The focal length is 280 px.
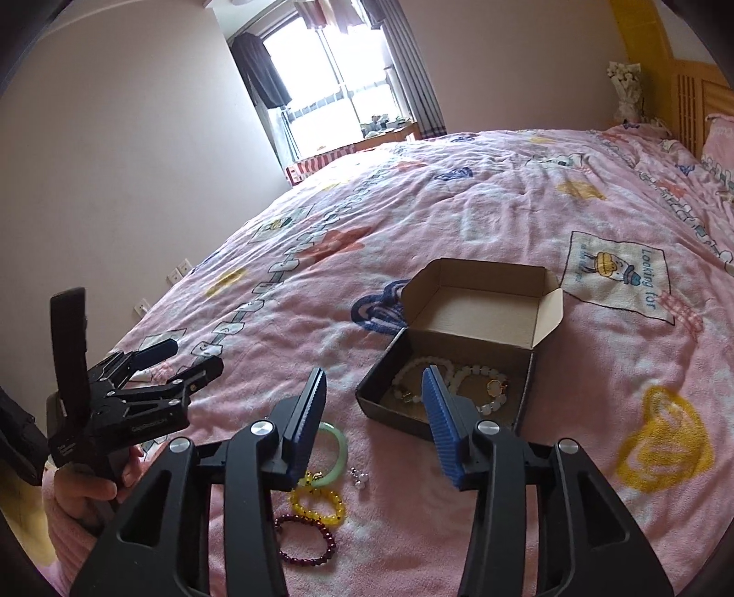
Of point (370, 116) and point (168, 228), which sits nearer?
point (168, 228)

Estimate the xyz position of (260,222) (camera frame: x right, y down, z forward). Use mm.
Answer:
(-392, -288, 930)

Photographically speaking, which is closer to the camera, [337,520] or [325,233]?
[337,520]

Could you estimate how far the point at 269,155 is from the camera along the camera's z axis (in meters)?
1.964

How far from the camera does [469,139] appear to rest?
3.550ft

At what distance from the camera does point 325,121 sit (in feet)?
8.434

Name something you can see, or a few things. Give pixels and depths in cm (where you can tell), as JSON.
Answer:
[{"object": "dark garment", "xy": [262, 74], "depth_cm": 185.2}, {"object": "pink fleece blanket", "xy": [505, 221], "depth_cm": 46.0}, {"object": "bright window", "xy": [340, 87]}]

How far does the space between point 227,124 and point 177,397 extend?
86.27 inches

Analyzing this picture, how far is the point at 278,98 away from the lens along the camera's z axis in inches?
82.13

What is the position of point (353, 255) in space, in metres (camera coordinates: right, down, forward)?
(-0.030, -0.087, 0.519)

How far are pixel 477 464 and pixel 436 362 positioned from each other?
23.6 cm

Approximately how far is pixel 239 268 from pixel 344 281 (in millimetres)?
354

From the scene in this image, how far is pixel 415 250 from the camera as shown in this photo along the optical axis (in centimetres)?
47.2

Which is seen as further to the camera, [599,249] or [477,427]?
[599,249]

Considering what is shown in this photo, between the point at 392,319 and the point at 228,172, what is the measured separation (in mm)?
1920

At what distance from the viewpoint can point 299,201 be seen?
0.959 metres

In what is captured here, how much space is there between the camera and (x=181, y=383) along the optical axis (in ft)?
0.526

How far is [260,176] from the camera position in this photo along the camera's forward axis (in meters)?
1.925
